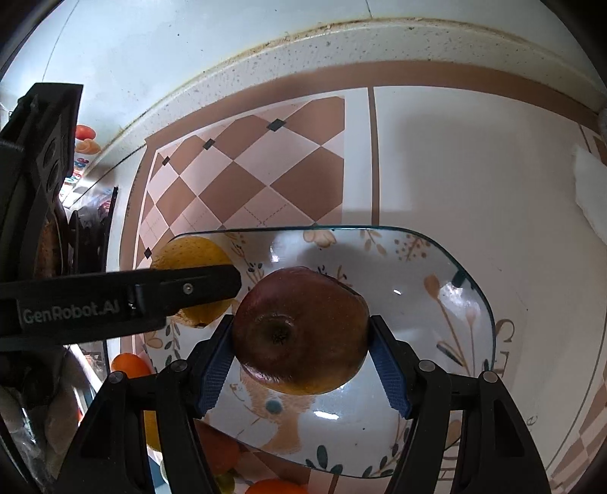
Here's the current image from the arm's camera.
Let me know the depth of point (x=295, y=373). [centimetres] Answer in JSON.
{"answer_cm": 8.3}
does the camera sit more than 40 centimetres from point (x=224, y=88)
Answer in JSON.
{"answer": false}
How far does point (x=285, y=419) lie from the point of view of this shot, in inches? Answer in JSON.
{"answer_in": 5.6}
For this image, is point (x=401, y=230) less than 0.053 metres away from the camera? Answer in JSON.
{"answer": false}
